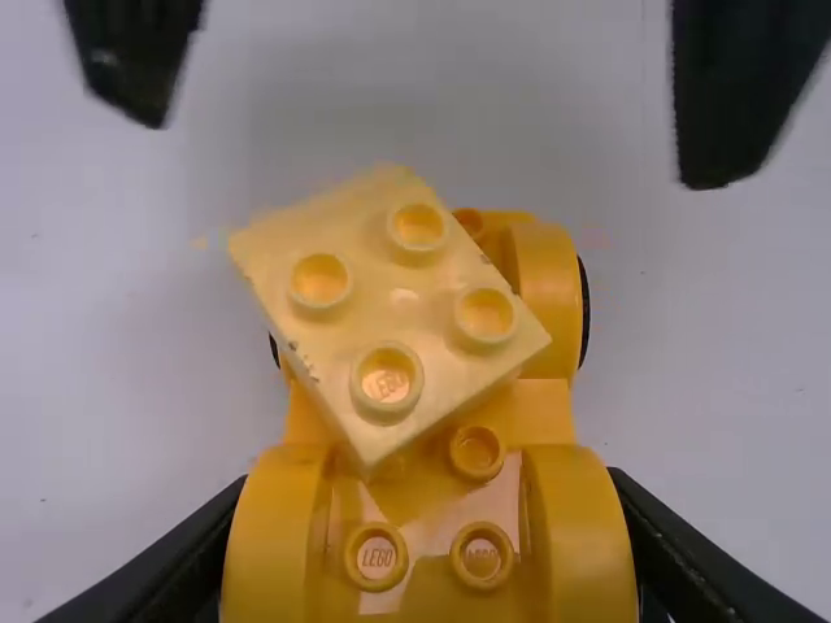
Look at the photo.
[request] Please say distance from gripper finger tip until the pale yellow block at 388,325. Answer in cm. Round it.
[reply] 4
